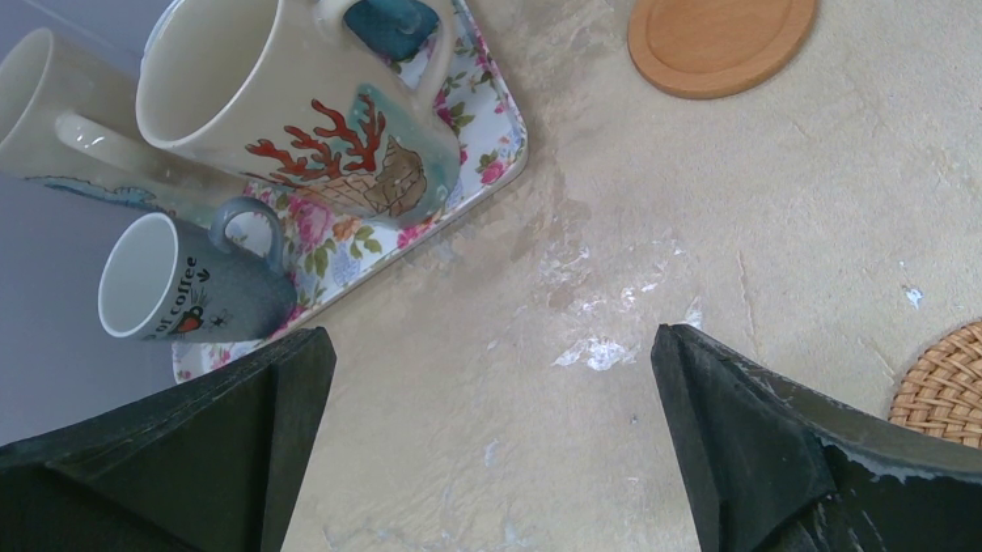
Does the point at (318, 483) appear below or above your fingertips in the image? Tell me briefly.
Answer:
The point at (318, 483) appears below the fingertips in the image.
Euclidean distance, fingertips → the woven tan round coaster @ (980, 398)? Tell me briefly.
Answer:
Roughly 6.6 inches.
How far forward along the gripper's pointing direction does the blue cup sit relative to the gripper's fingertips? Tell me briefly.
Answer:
Close to 9.6 inches.
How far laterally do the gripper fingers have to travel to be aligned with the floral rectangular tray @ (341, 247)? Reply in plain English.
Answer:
4.3 inches to the left to line up with the floral rectangular tray.
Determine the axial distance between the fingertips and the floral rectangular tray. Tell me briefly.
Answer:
About 6.2 inches along the axis.
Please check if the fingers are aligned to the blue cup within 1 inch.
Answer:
No.
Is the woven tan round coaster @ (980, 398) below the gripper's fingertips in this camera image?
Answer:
Yes.
